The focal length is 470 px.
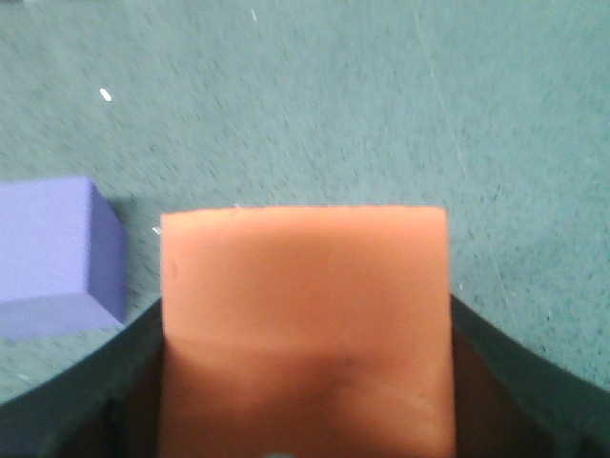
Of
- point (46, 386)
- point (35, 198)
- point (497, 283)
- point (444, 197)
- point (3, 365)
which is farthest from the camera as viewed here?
point (444, 197)

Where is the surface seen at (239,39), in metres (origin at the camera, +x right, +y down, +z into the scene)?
(-0.052, -0.131, 0.367)

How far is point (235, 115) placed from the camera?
0.332m

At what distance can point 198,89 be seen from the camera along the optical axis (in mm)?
342

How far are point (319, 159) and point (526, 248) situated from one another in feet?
0.471

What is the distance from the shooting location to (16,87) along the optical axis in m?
0.334

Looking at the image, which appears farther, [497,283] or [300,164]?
[300,164]

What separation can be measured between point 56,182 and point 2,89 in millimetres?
155

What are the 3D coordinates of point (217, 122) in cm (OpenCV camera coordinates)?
(-6.2, -6.0, 32.8)

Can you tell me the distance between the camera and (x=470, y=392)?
0.083 meters

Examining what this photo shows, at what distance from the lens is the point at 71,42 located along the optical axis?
1.168 ft

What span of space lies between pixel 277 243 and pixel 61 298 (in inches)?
6.44

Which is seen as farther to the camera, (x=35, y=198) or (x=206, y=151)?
(x=206, y=151)

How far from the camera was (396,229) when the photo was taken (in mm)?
89

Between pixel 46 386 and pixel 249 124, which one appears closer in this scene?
pixel 46 386

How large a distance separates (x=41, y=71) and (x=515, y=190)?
34.4 cm

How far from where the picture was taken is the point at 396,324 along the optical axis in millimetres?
88

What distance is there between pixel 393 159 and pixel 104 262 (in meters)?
0.193

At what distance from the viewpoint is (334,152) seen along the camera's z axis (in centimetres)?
32.3

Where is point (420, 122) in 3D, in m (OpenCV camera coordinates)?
(0.083, -0.061, 0.338)

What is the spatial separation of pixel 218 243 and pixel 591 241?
290 mm

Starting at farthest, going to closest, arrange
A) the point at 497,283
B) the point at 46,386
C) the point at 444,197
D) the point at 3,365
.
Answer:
the point at 444,197, the point at 497,283, the point at 3,365, the point at 46,386

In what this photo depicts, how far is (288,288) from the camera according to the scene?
0.087 m
